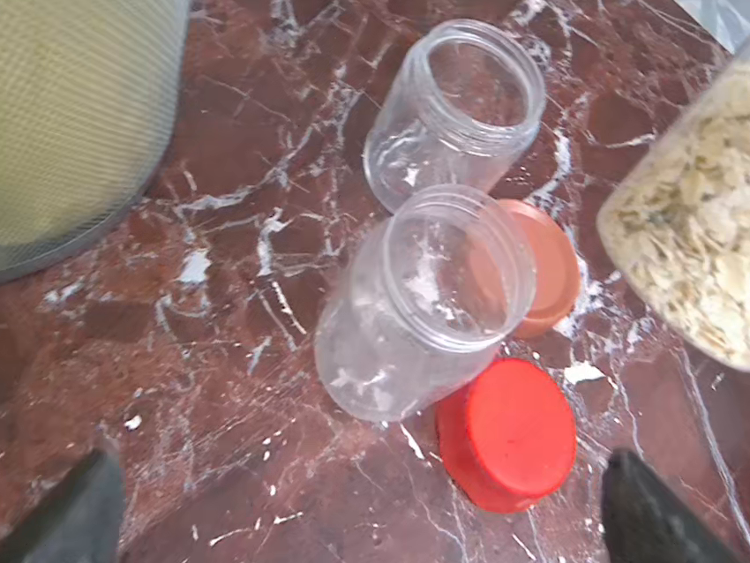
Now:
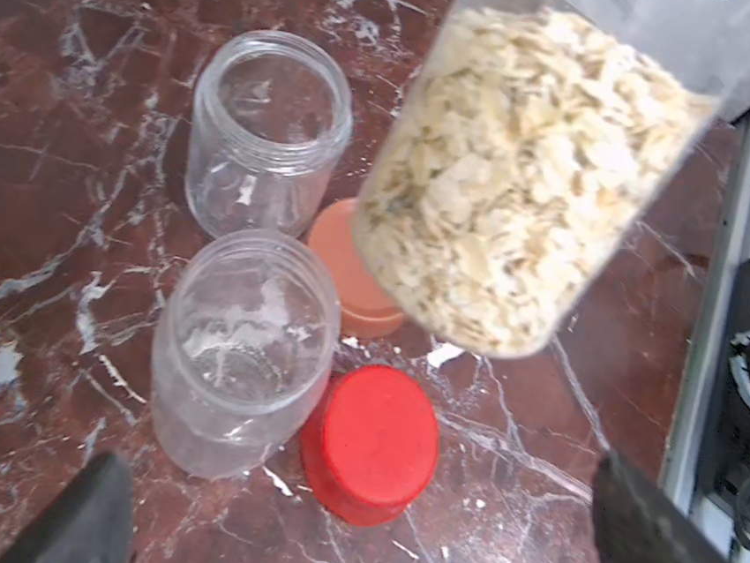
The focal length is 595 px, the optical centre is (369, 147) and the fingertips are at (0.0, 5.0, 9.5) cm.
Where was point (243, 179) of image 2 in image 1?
[413, 160]
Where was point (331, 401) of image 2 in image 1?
[478, 381]
